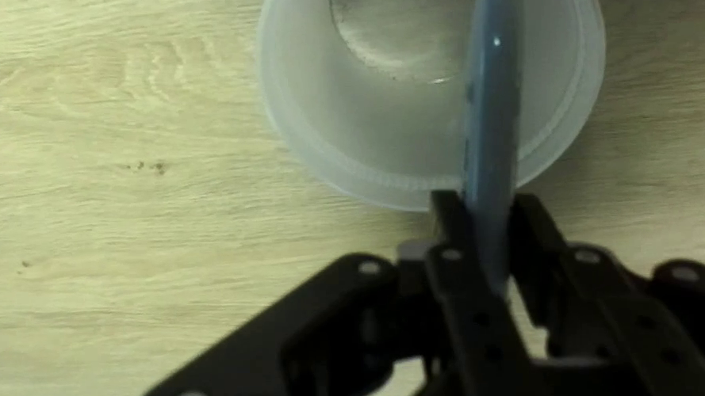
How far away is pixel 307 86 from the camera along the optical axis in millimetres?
234

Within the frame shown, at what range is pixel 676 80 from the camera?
27.5 cm

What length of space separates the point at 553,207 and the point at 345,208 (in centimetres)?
11.8

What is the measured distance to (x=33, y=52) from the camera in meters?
0.30

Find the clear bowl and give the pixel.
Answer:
(383,120)

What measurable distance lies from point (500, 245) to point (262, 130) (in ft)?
0.61

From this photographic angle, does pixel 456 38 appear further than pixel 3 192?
No

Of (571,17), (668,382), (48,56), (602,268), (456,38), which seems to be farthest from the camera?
(48,56)

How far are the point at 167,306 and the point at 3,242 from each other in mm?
111

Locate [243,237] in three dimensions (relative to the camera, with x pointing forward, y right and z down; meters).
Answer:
(0.365, -0.068, 0.025)

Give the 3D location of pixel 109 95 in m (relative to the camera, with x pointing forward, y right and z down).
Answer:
(0.309, -0.128, -0.054)

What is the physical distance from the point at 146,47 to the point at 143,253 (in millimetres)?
147

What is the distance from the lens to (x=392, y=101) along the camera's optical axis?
0.27 metres

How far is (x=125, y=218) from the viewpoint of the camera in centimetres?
36.2

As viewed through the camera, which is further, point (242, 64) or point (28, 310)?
point (28, 310)

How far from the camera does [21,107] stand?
318 mm

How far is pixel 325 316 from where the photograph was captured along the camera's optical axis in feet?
0.36

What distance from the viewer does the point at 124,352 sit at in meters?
0.45
